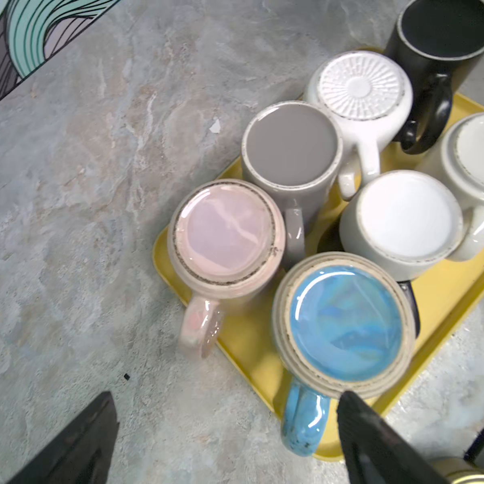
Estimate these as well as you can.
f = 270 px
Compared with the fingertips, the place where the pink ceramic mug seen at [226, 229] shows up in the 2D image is higher.
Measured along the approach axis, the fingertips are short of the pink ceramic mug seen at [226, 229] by 11.5 centimetres.
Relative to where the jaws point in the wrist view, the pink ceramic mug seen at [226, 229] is 1.4 centimetres up.
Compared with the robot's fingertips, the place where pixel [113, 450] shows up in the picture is lower.
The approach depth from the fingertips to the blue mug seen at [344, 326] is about 6.6 centimetres.
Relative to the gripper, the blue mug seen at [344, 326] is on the right.
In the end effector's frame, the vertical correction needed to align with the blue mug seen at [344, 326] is 2.6 centimetres down.
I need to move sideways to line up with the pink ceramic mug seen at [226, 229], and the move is 0.3 centimetres right.
